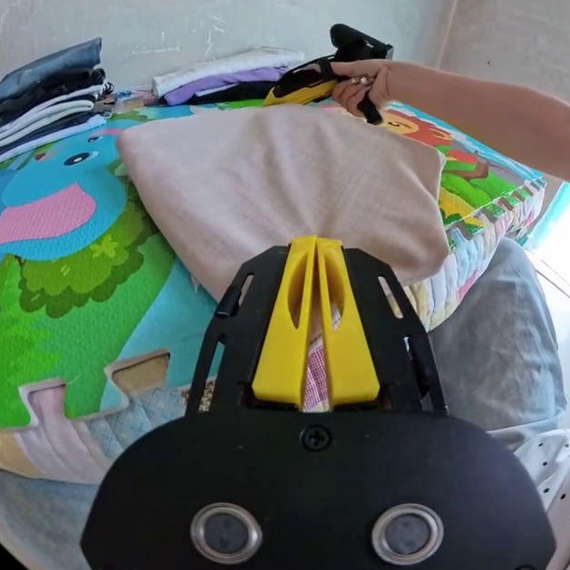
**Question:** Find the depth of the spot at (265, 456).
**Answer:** I'd estimate 0.050 m.

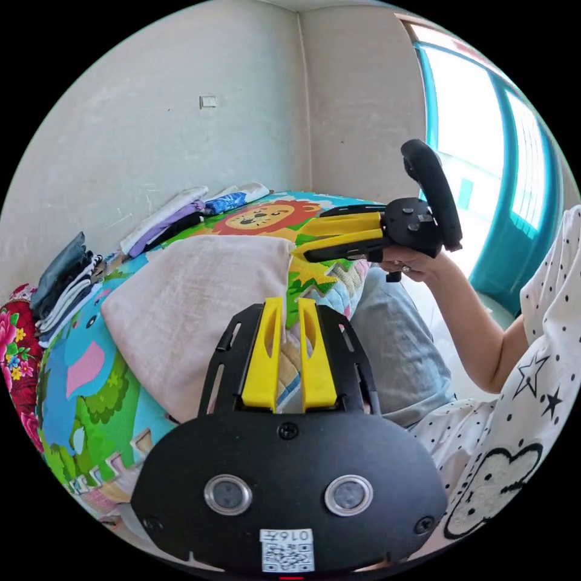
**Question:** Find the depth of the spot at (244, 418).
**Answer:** I'd estimate 0.048 m.

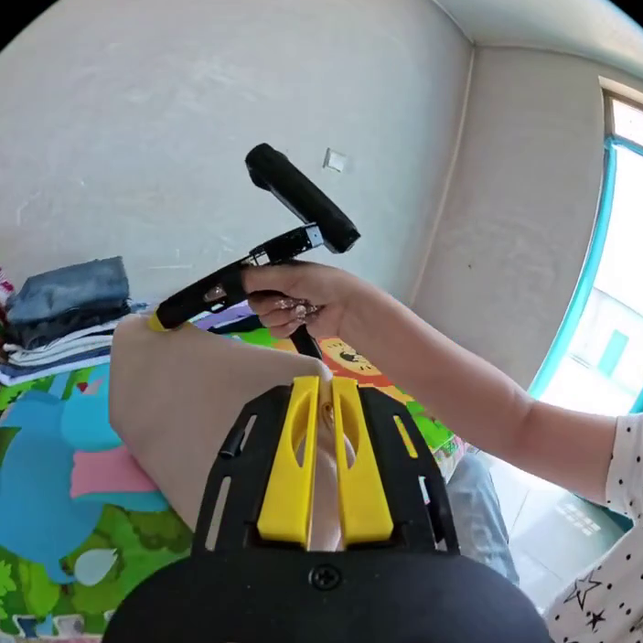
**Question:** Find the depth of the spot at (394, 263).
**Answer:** I'd estimate 1.810 m.

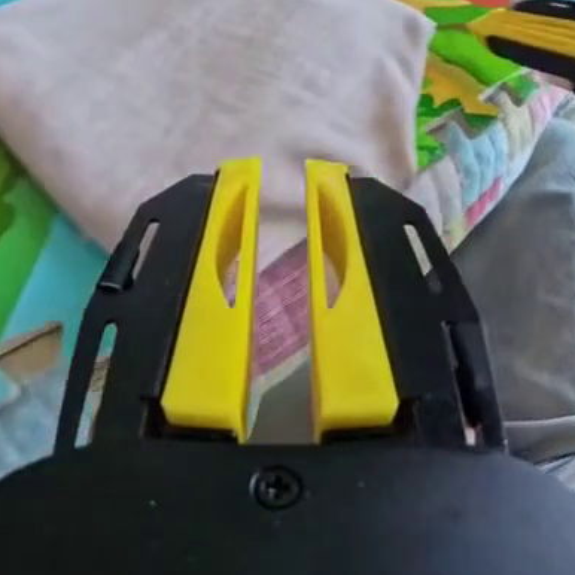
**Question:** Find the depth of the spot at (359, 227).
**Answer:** I'd estimate 0.096 m.

